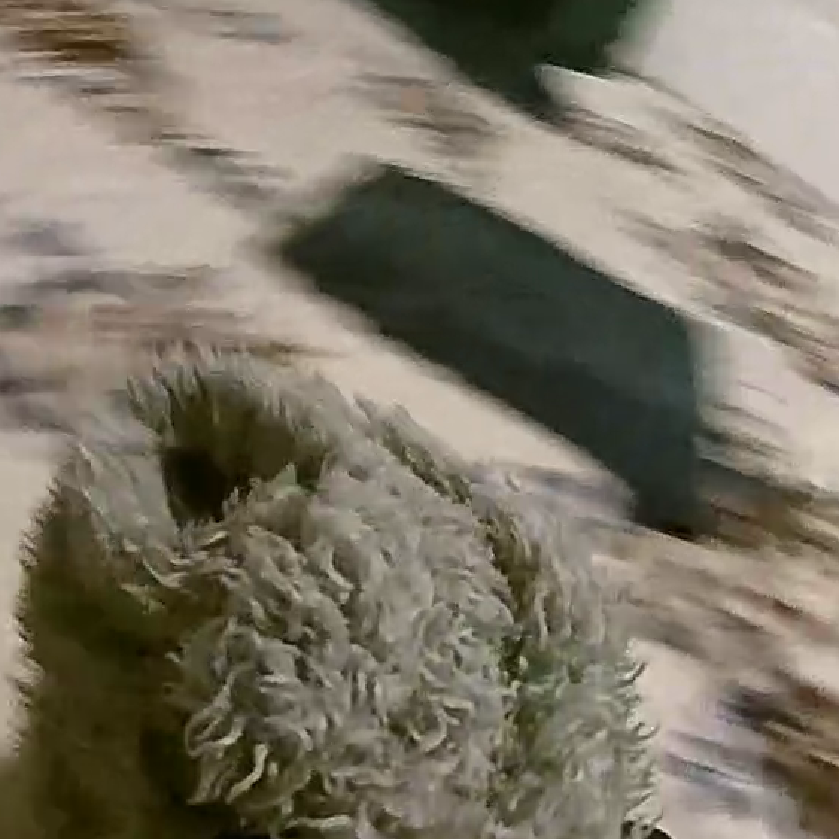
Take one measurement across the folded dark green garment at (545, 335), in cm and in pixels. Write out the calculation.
Actual size ~ 31.0 cm
Endpoints: (342, 190), (704, 448)
Size in the image = sqrt((704 - 342)**2 + (448 - 190)**2) = 445 px
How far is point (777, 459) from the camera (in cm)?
66.7
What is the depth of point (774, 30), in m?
1.508
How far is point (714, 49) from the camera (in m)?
1.555
